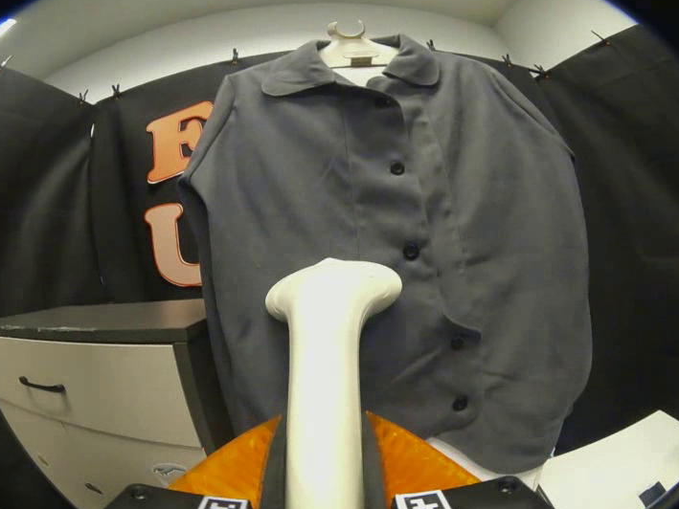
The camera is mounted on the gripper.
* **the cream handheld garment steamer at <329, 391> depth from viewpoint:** 11 cm.
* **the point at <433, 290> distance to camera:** 29 cm.
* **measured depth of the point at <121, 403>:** 27 cm.
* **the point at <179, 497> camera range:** 5 cm.
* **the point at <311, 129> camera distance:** 32 cm.
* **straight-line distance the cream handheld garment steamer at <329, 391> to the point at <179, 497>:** 8 cm.
